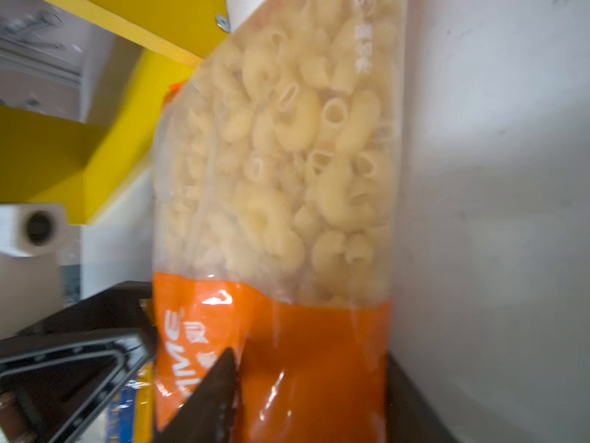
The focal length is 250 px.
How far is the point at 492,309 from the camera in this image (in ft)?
0.254

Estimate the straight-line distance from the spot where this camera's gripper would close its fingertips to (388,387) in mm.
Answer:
31

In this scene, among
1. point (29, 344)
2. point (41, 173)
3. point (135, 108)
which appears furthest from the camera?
point (41, 173)

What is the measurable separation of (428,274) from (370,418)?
0.158 ft

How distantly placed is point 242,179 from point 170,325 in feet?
0.256

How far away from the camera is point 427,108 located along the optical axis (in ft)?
0.289

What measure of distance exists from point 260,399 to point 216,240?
0.180 feet

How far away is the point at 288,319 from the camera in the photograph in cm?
7.7

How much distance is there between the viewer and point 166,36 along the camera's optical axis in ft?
0.477

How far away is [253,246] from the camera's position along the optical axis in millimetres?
88

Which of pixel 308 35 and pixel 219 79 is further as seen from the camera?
pixel 219 79

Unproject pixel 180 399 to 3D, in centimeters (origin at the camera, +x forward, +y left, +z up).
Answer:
(12.1, 5.4, -7.9)

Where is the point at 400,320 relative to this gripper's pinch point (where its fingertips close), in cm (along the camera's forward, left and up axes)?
(0.2, -3.8, 1.3)

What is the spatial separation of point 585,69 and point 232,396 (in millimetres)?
137

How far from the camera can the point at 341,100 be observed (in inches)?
2.86

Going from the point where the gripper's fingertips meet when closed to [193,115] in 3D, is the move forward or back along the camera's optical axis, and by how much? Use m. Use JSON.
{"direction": "forward", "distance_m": 0.027}

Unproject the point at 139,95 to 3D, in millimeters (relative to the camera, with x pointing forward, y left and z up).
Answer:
(282, 172, 131)

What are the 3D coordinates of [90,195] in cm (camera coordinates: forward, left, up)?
(47.3, 37.6, 4.4)

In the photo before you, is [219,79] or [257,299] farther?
[219,79]

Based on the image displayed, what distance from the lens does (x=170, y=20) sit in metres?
0.148

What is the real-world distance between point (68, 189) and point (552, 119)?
669mm

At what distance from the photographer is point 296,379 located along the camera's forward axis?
7.4 centimetres

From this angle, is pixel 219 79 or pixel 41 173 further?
pixel 41 173

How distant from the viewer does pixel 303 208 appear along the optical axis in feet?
0.256

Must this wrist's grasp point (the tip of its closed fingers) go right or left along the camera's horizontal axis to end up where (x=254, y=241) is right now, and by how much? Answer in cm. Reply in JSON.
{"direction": "left", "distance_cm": 1.8}

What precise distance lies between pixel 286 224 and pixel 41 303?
8.02 inches

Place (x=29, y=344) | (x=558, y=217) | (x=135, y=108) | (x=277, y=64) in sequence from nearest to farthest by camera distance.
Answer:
(x=558, y=217), (x=277, y=64), (x=29, y=344), (x=135, y=108)
